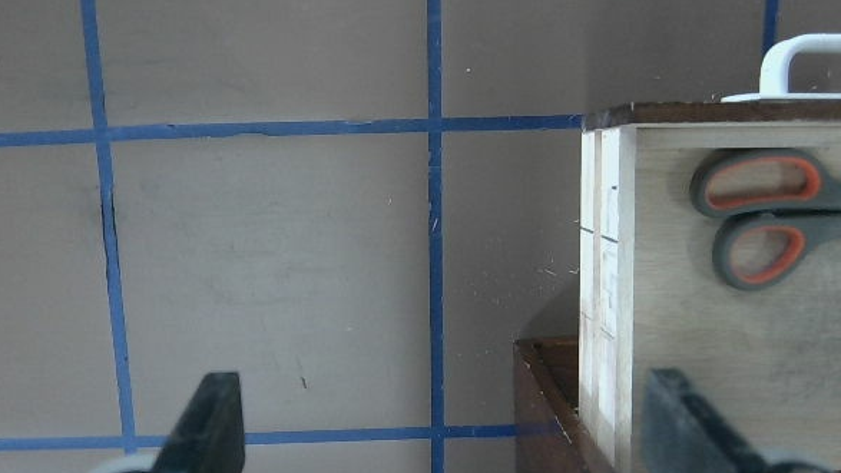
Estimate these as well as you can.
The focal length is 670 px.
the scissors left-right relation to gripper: right
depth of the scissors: 0.372m
